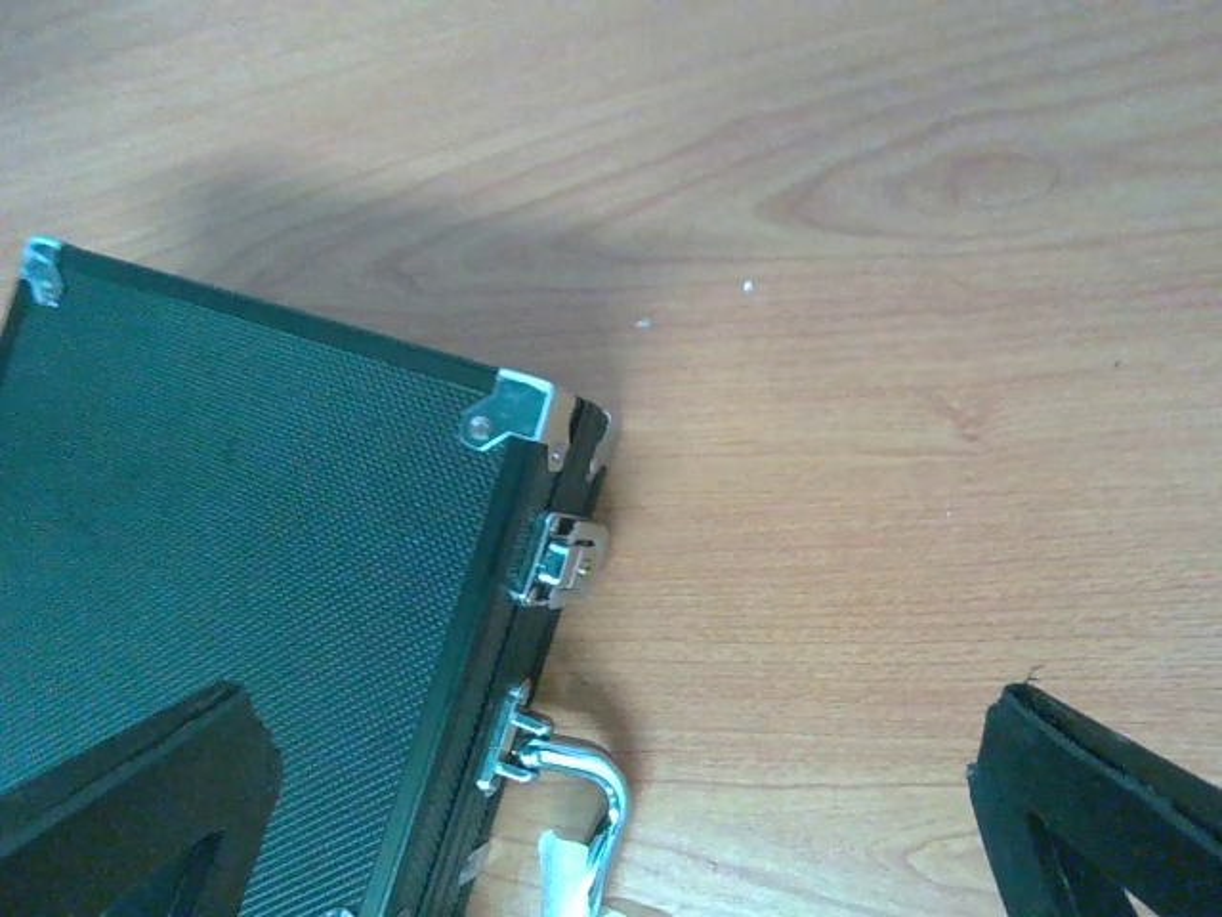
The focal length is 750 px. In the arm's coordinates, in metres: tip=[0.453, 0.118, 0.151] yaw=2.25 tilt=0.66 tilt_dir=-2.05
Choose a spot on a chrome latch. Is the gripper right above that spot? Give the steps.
Chrome latch: at (524, 749)
Spot straight below the gripper: (757, 637)
Gap right in the picture ≈ -0.064 m
Gap up in the picture ≈ -0.032 m
Picture right, in the arm's axes = (cos(yaw), sin(yaw)) = (cos(2.25), sin(2.25)) = (-0.628, 0.778)
Picture up, in the arm's axes = (-sin(yaw), cos(yaw)) = (-0.778, -0.628)
Move = gap right · picture right + gap up · picture up = -0.064 · (-0.628, 0.778) + (-0.032) · (-0.778, -0.628) = (0.065, -0.030) m
Goal = tip + move = (0.453, 0.118) + (0.065, -0.030) = (0.518, 0.088) m
Length of the move = √(0.065² + (-0.030)²) = 0.072 m
Lined up (within 0.02 m)? 0.072 ≥ 0.02, so no
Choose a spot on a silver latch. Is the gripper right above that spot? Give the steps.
Silver latch: at (569, 545)
Spot straight below the gripper: (757, 637)
Gap right in the picture ≈ -0.047 m
Gap up in the picture ≈ 0.026 m
Picture right, in the arm's axes = (cos(yaw), sin(yaw)) = (cos(2.25), sin(2.25)) = (-0.628, 0.778)
Picture up, in the arm's axes = (-sin(yaw), cos(yaw)) = (-0.778, -0.628)
Move = gap right · picture right + gap up · picture up = -0.047 · (-0.628, 0.778) + 0.026 · (-0.778, -0.628) = (0.009, -0.053) m
Goal = tip + move = (0.453, 0.118) + (0.009, -0.053) = (0.462, 0.065) m
Length of the move = √(0.009² + (-0.053)²) = 0.054 m
Lined up (within 0.02 m)? 0.054 ≥ 0.02, so no
